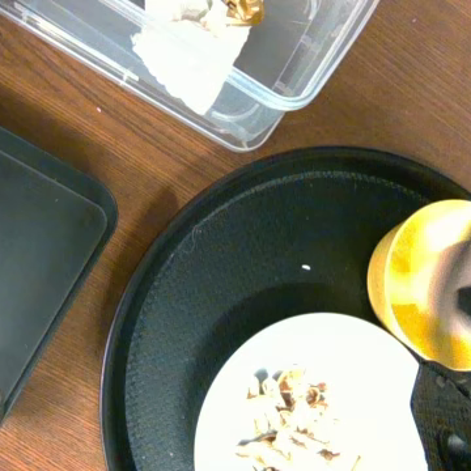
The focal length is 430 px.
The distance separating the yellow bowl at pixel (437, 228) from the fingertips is 10.8 inches.
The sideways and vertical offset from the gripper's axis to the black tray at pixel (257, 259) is 1.4 inches right and 3.4 inches down.
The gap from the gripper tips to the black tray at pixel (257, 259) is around 9.2 inches.
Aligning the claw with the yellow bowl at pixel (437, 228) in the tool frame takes 6.5 inches right and 2.3 inches down.
